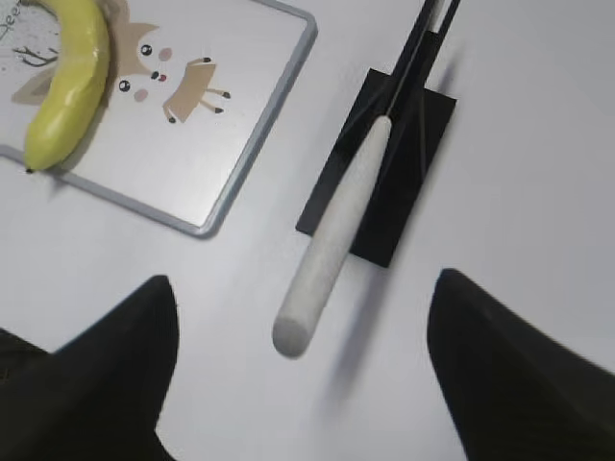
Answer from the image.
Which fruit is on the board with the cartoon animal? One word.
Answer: Banana
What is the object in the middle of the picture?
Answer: It is a long, white, rod-shaped object.
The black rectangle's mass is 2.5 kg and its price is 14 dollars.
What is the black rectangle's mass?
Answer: The black rectangle's mass is 2.5 kg.
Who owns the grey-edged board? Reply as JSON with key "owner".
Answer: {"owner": "can't tell from the photo"}
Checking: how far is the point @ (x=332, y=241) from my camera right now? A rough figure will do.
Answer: That's 22 cm.
